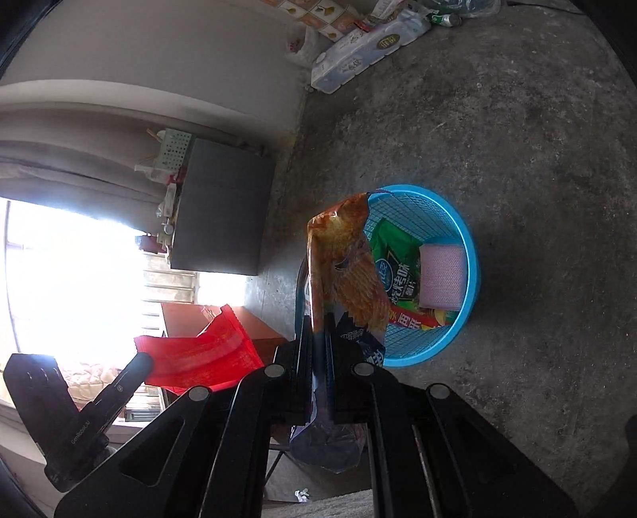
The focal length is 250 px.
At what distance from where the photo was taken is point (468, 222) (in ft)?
1.359

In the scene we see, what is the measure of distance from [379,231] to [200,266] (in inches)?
31.06

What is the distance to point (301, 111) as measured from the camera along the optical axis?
3.162ft

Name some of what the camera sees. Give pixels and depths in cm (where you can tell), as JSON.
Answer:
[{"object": "orange snack bag", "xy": [346, 271]}, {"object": "green packet", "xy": [398, 263], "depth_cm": 41.5}]

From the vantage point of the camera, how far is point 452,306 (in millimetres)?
340

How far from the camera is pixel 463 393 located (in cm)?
37.6

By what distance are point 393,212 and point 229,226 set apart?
79.0 centimetres

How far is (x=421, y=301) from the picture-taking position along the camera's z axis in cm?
38.1

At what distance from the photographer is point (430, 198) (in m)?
0.269

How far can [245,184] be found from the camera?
3.277 feet

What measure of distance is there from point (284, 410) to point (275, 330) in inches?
35.61

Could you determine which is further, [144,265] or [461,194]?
[144,265]

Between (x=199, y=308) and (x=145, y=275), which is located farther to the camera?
(x=145, y=275)

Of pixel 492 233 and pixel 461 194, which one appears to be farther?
pixel 461 194

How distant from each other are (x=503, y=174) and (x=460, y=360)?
1.235ft

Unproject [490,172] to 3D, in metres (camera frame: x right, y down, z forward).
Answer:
(0.348, -0.183, 0.374)

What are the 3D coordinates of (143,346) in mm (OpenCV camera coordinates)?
(-128, 60, 140)

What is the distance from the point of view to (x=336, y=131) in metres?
0.757
